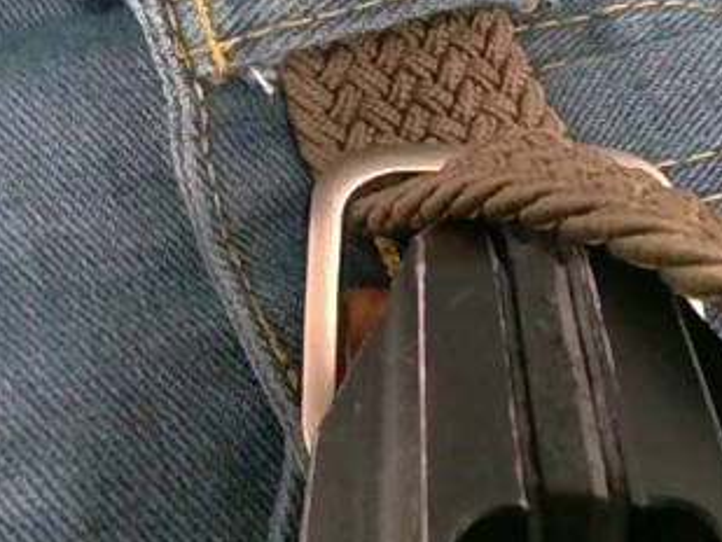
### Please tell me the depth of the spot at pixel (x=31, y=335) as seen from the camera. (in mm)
Approx. 106 mm

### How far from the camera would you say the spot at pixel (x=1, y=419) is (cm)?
Approx. 10.4 cm

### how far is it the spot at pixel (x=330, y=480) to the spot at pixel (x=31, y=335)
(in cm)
Approx. 5.7 cm

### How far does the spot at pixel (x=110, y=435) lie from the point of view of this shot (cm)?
Approx. 10.1 cm

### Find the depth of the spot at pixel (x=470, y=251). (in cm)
Approx. 7.3 cm

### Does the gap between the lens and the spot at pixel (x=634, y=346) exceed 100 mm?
No

